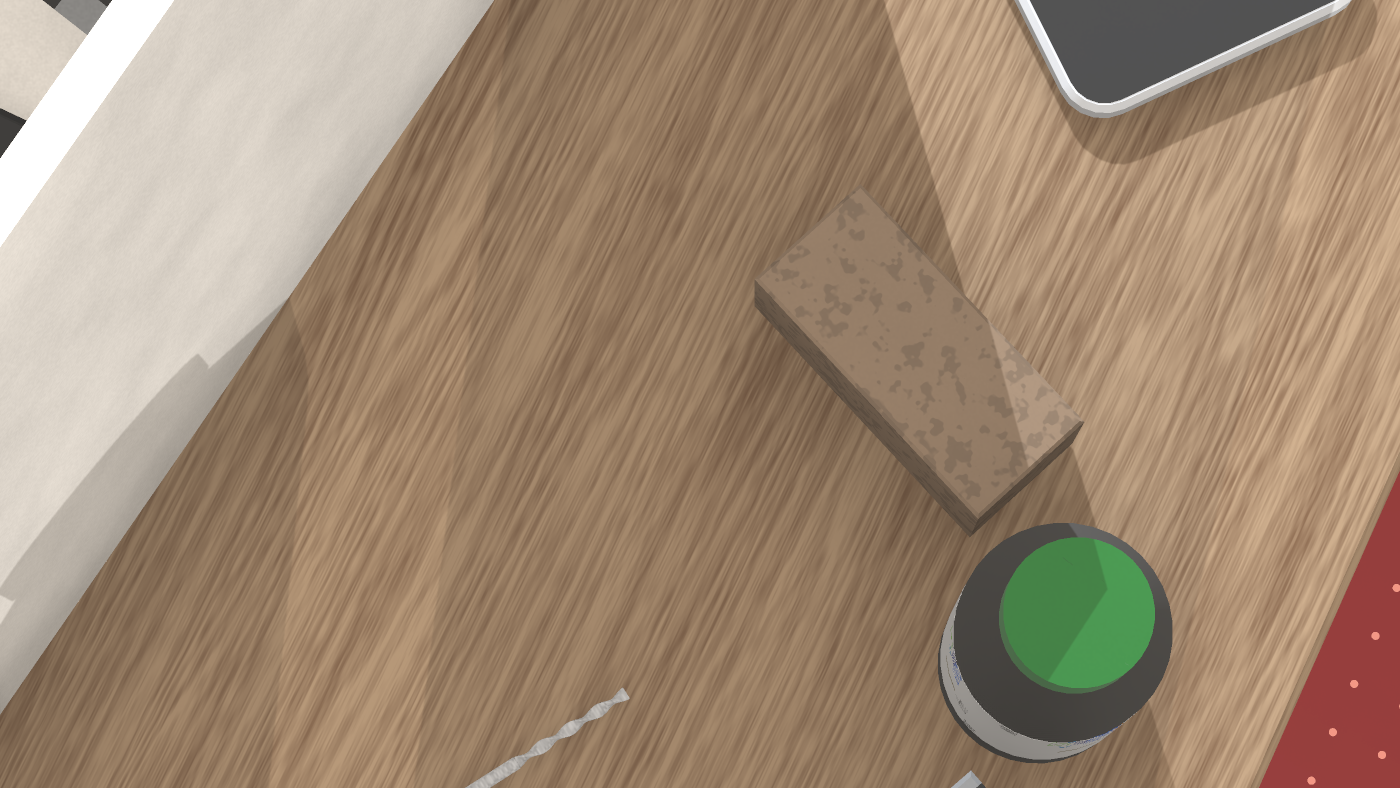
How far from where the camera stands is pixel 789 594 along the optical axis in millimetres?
852

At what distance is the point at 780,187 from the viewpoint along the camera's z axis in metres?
0.867

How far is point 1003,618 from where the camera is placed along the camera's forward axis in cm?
73.4

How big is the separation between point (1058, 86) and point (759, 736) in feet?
0.547

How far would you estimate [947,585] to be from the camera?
852 mm

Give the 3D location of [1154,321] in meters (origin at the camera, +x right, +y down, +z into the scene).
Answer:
(0.105, -0.017, 0.861)

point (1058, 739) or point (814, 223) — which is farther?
point (814, 223)

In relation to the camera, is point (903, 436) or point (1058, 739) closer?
point (1058, 739)

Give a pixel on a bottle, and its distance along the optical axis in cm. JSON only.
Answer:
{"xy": [1054, 642], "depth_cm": 73.3}

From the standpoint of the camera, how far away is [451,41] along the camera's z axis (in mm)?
861

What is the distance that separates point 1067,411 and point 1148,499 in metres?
0.043

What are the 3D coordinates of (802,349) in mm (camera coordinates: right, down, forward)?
(23, -10, 850)

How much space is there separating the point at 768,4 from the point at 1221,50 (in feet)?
0.349

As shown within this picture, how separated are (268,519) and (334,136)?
0.098 metres

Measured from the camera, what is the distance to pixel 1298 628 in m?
0.849

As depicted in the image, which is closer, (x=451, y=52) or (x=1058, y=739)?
(x=1058, y=739)

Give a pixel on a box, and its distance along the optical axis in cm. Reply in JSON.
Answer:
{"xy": [915, 360], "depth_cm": 82.5}

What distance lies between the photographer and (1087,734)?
0.765 meters

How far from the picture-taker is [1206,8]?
2.836 feet
